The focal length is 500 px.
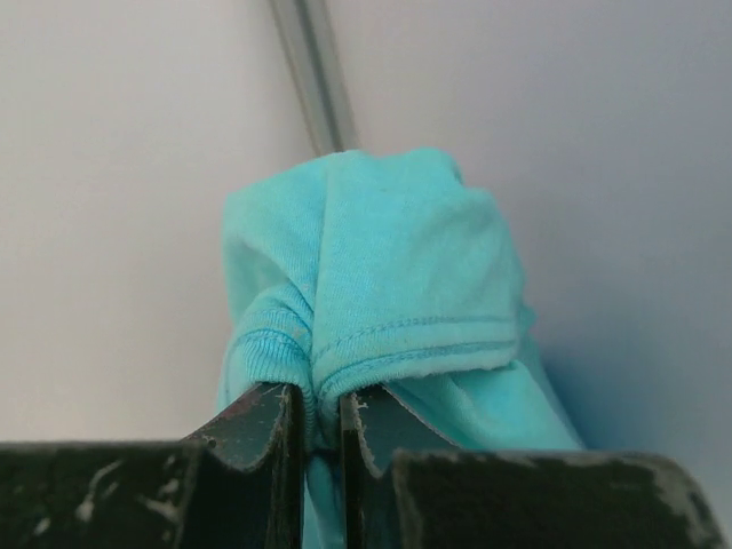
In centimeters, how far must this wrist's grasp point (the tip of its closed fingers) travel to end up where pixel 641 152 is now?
15.0

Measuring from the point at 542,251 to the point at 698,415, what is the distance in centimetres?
10.1

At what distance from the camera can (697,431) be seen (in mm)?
230

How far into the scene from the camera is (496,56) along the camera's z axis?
9.61 inches

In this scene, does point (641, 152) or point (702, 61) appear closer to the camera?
point (702, 61)

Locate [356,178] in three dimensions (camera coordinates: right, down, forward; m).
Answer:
(-0.003, -0.026, 0.137)

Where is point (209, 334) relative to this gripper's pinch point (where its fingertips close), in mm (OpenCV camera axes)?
(-147, 40, 347)

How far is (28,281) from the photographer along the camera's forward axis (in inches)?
14.94

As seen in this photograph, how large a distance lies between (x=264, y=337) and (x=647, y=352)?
0.653 feet

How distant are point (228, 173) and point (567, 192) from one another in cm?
27.7

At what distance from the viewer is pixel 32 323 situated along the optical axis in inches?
15.75

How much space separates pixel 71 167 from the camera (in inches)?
13.80

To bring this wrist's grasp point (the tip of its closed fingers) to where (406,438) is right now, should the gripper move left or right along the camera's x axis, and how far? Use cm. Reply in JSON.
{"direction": "right", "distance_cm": 1.9}

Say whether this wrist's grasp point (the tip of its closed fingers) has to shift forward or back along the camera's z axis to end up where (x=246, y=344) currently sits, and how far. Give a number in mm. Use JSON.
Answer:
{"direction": "back", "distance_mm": 36}

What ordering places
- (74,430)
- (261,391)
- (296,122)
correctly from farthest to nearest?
(74,430) → (296,122) → (261,391)

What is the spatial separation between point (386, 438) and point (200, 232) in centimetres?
38.9

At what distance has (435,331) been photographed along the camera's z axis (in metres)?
0.118

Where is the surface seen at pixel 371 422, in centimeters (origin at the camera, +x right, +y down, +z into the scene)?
(0.1, 2.5, 8.3)

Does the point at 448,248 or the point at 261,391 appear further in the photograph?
the point at 448,248

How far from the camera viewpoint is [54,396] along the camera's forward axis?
1.468 ft

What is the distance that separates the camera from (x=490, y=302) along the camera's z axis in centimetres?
13.0

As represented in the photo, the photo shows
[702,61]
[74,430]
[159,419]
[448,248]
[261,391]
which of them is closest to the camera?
[261,391]

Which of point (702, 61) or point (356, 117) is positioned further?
point (356, 117)

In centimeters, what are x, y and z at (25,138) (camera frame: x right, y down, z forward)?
(-23.5, -9.4, 32.6)

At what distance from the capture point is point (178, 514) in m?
0.031

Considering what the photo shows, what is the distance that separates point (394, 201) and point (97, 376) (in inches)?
17.21

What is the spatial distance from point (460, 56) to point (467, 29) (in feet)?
0.046
